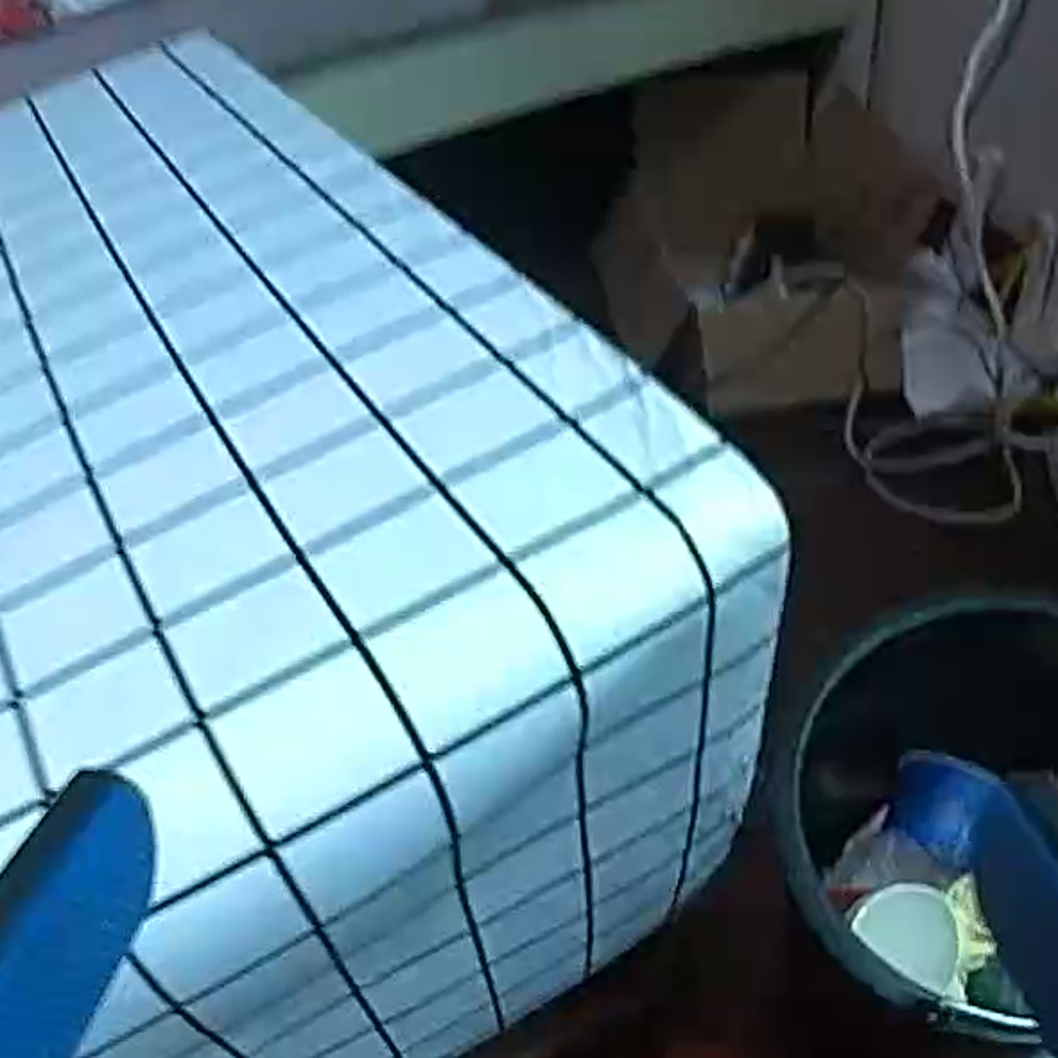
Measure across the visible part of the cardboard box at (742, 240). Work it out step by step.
Real size ≈ 28.7 cm
Edge pixels: (613, 209), (892, 278)
Apparent size = √((892 - 613)² + (278 - 209)²) = 287 px
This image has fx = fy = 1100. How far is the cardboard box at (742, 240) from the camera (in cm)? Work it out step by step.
Distance from the camera = focal length × real size / apparent size = 1100 × 28.7 / 287 = 110.0 cm
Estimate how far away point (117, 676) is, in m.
0.279
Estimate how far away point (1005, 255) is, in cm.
104.6
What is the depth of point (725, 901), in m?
0.664
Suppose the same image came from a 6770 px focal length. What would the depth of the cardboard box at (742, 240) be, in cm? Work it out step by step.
Distance from the camera = focal length × real size / apparent size = 6770 × 28.7 / 287 = 677.0 cm
